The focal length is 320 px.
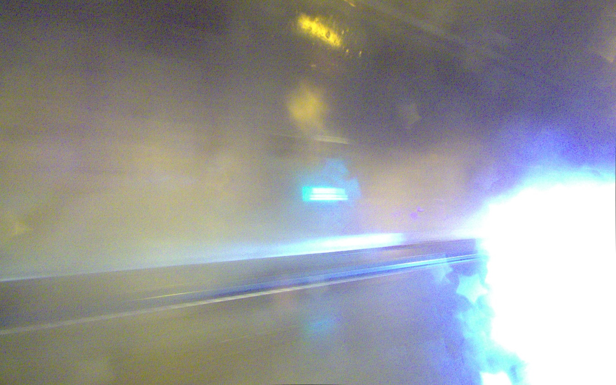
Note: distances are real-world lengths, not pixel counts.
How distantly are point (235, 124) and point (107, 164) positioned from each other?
7.60 feet

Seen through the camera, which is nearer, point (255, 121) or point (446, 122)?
point (255, 121)

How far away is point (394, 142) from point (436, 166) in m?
1.94

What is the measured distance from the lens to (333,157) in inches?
299

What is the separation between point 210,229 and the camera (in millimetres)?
6076

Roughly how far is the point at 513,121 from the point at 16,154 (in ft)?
44.0

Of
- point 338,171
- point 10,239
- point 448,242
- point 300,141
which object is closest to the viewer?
point 10,239

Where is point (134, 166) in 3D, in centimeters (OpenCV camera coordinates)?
(-304, -47, 547)

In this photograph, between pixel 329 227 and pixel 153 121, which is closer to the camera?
pixel 153 121

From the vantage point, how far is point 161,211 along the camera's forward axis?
5.66 metres

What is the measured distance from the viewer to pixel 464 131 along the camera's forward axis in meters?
9.93

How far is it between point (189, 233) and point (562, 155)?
15.6 m

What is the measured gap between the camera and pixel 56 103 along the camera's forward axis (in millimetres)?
4831

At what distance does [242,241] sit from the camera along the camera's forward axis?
6.36 meters

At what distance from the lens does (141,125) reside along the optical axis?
5.48m

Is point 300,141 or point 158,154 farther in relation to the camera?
point 300,141

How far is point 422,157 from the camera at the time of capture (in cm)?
923

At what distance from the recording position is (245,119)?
6.38 meters

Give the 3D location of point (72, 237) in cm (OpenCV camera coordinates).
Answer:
(-374, 64, 498)

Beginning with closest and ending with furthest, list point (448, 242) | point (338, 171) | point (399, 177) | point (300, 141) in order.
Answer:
point (300, 141), point (338, 171), point (399, 177), point (448, 242)

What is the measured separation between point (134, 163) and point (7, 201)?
5.73ft

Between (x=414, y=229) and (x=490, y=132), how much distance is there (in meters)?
4.68

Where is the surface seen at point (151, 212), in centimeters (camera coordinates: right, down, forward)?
(-281, 30, 558)
